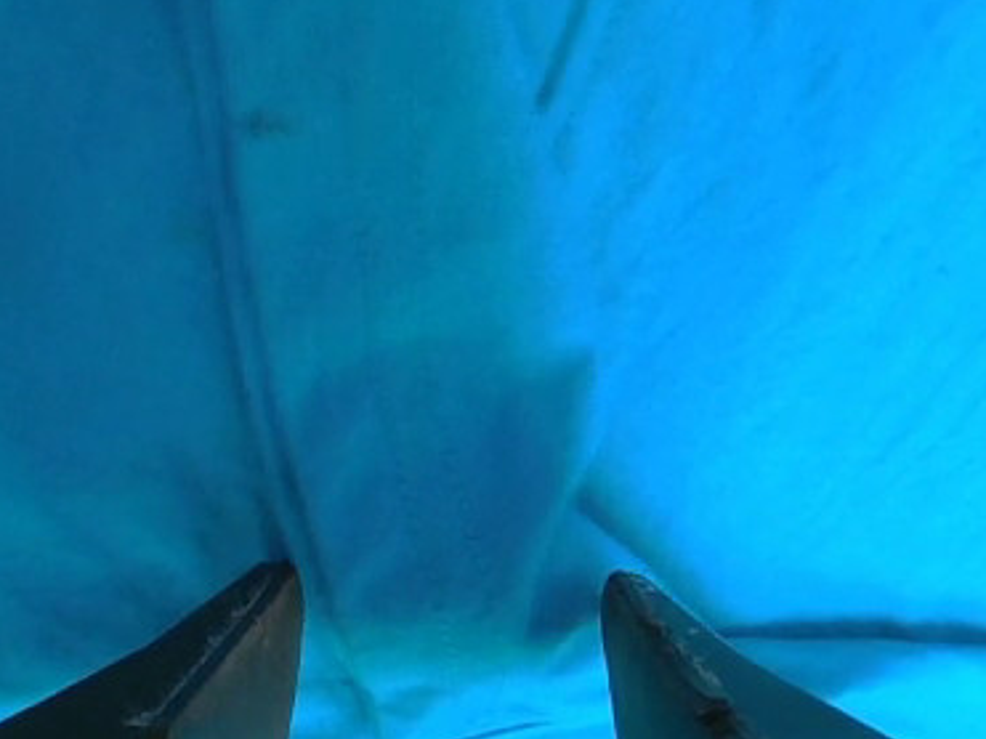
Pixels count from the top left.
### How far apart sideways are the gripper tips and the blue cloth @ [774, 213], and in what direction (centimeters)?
4.7 cm right

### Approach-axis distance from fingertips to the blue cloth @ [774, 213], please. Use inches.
1.7 in

